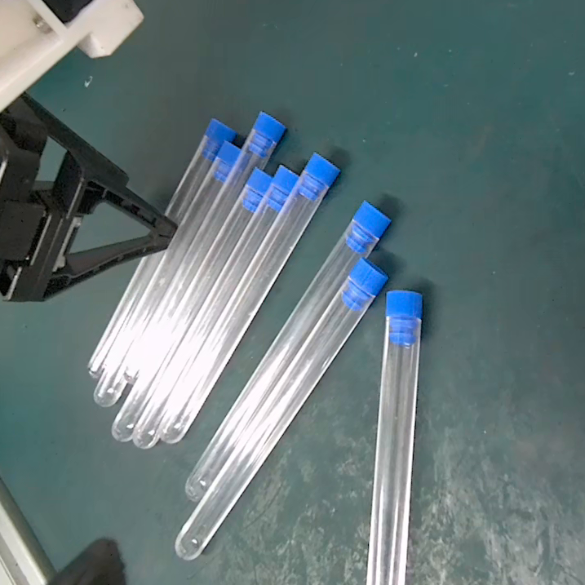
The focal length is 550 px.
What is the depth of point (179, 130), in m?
0.355
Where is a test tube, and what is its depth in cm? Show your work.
Location: (340, 317)
Edge pixels: (179, 555), (375, 266)
Size in pixels = √((375 − 179)² + (555 − 266)²) = 349 px
Actual size ≈ 16.6 cm
Depth = focal length × actual size ÷ size in pixels = 550 × 16.6 ÷ 349 = 26.2 cm
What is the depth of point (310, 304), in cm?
26.8
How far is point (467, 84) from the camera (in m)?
0.258
